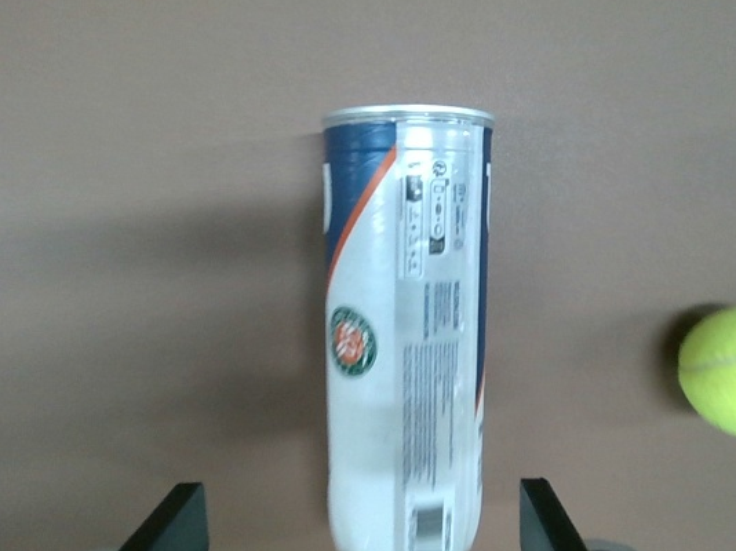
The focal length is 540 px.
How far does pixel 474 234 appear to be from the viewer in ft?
0.720

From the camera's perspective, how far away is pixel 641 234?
281mm

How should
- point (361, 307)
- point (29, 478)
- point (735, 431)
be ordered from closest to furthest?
point (361, 307), point (735, 431), point (29, 478)

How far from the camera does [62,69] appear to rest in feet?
0.873

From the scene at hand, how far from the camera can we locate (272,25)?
0.868 feet

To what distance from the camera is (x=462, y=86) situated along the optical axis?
0.270m

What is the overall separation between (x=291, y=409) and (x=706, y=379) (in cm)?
21.4

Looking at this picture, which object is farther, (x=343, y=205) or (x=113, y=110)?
(x=113, y=110)

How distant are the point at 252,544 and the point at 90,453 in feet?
0.337

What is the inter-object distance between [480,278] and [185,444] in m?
0.186

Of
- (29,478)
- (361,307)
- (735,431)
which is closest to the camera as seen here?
(361,307)

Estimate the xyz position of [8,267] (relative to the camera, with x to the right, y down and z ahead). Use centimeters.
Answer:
(-18.1, -0.4, 27.9)

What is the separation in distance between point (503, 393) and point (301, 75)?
0.652 ft

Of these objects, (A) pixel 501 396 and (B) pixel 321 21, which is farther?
(A) pixel 501 396

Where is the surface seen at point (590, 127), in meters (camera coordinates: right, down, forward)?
(0.116, -0.077, 0.273)

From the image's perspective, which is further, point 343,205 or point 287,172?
point 287,172

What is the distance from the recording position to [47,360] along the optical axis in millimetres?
285

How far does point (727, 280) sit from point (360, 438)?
0.223 m

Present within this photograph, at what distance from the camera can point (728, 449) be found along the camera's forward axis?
0.984ft

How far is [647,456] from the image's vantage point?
0.299m

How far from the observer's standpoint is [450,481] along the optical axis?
225mm

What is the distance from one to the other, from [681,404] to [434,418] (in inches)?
6.80

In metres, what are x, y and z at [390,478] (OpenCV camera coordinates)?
(0.010, 0.086, 0.222)
